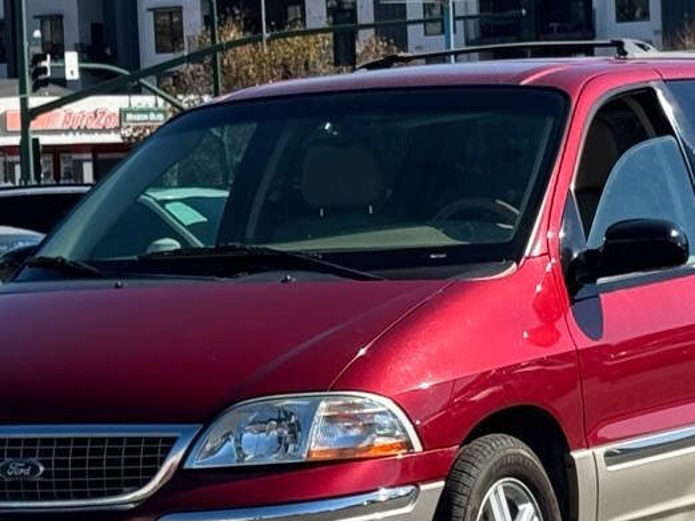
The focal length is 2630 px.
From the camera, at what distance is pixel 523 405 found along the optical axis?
7795 millimetres

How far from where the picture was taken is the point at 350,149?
8.62 m

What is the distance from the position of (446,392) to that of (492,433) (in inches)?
14.0

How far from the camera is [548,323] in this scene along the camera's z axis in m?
7.98

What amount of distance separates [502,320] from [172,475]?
3.87ft

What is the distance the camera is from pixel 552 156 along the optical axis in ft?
27.4

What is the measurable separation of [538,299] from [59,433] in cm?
157

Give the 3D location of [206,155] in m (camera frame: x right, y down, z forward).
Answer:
(-0.48, -0.36, 9.07)

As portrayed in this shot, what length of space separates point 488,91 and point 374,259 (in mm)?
890

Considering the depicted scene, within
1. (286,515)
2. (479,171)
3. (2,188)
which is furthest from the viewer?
(2,188)

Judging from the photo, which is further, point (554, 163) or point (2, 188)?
point (2, 188)

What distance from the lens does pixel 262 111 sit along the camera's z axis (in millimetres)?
9049

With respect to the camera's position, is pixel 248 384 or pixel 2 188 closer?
pixel 248 384

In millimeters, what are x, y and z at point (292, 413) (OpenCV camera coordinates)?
(-150, 420, 7209)

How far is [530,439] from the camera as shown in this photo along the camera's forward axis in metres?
8.02

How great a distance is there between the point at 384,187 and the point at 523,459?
1.17 m

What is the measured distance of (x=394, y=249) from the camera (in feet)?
26.6

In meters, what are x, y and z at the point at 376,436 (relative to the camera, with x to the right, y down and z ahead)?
(0.08, 0.48, 7.24)

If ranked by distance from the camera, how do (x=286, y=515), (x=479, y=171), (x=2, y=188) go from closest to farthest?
(x=286, y=515) < (x=479, y=171) < (x=2, y=188)

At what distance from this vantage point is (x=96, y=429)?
286 inches

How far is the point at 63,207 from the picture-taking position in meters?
22.0

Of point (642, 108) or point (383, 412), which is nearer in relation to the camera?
point (383, 412)

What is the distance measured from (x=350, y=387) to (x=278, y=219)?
4.59 feet
